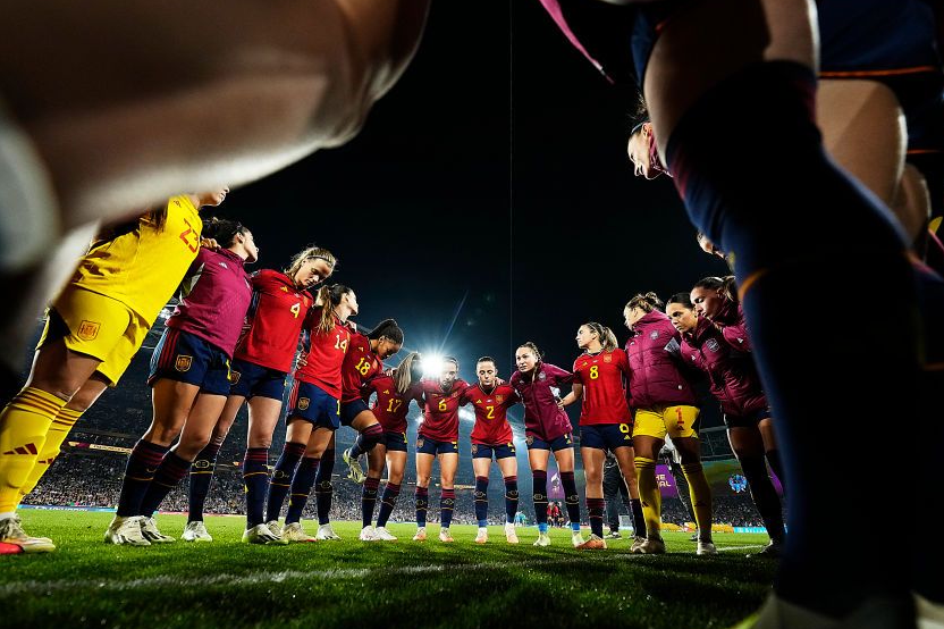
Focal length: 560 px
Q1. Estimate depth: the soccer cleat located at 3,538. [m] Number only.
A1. 1.6

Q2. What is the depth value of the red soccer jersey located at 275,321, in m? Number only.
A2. 2.9

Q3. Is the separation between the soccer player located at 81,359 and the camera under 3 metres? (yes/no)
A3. yes

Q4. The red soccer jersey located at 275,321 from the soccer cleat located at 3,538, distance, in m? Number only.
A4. 1.5

